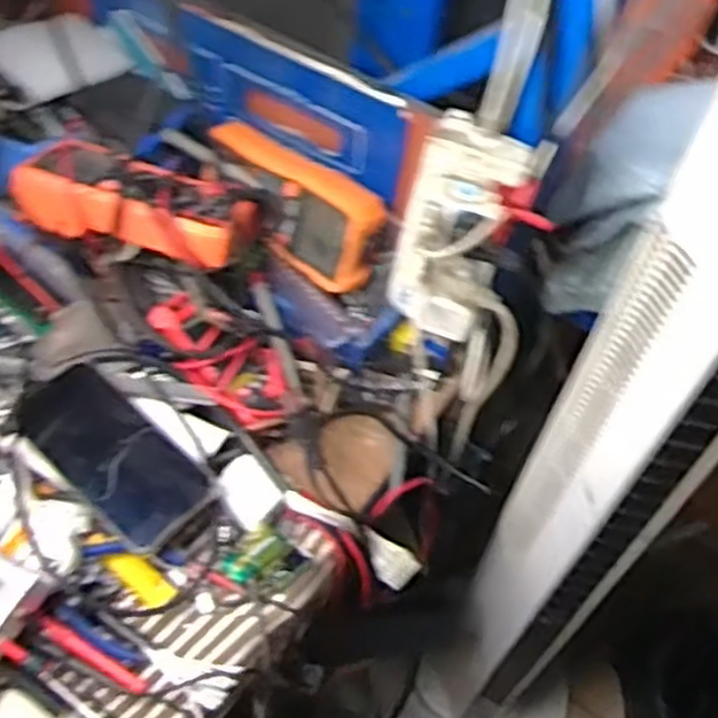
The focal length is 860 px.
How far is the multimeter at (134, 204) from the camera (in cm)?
70.1
